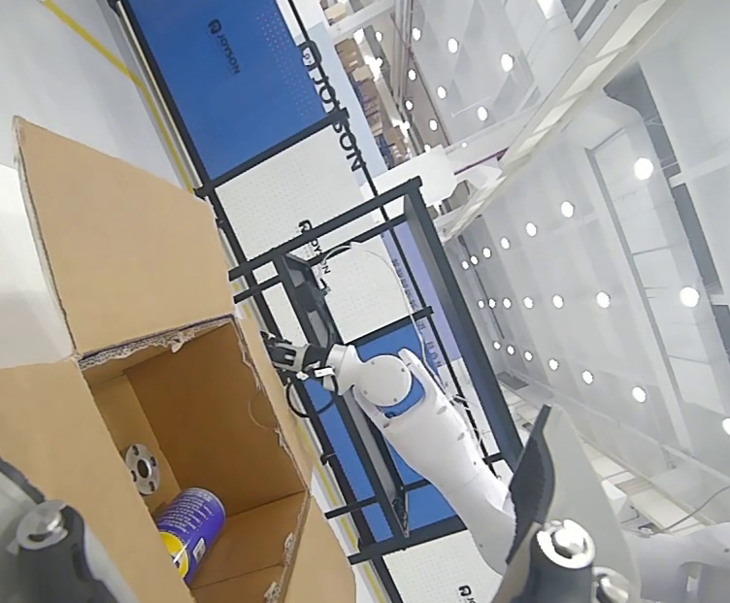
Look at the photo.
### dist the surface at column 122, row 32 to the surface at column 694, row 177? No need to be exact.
4.9 m

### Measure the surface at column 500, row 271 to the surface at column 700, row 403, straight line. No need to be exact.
2.9 m

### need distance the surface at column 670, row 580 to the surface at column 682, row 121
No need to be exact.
5.0 m

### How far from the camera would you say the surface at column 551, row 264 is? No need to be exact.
6.5 m

